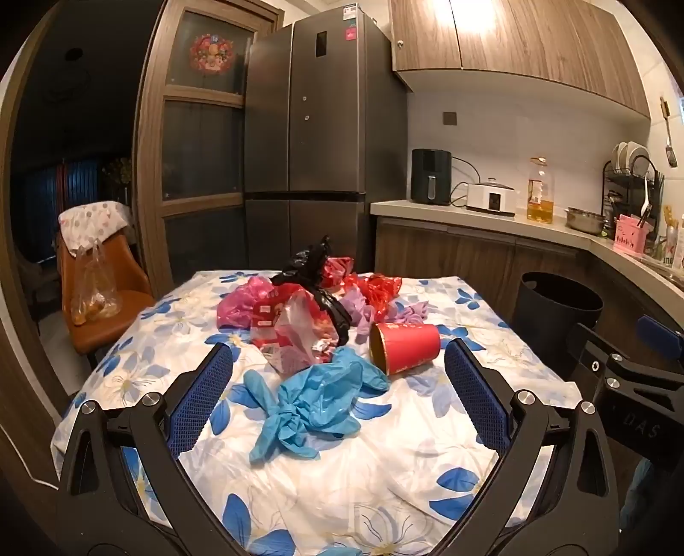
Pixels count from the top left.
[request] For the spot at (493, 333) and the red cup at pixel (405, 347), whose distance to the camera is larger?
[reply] spot at (493, 333)
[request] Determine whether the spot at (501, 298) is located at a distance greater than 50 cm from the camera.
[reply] Yes
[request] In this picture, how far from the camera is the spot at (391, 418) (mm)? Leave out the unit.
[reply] 257
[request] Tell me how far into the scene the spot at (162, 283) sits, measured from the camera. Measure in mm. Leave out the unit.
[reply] 1054
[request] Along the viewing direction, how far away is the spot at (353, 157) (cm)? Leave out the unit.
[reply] 96.7
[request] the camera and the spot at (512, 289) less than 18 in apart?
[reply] No
